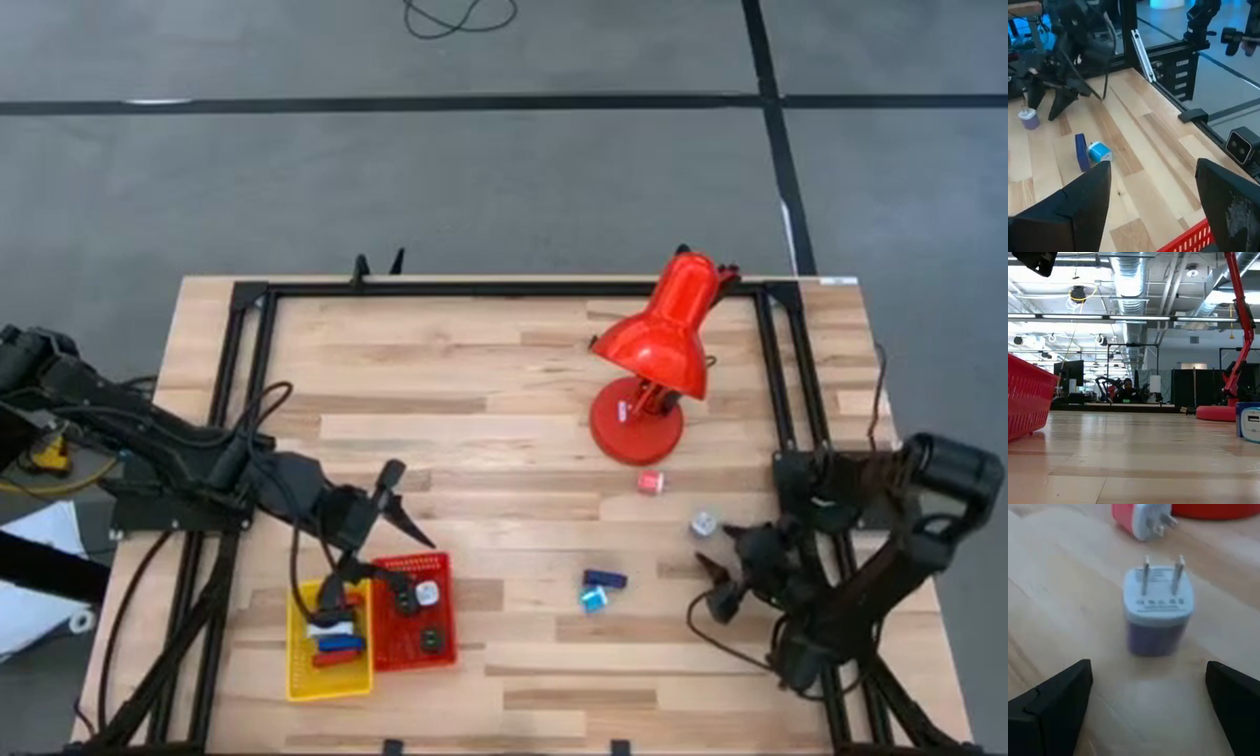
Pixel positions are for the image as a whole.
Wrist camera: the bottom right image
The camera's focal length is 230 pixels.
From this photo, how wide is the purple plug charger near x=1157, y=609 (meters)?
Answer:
0.028 m, roughly.
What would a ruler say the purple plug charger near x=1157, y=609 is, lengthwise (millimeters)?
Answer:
Around 43 mm long.
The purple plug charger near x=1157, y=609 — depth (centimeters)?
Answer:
Looks like 8.9 cm.
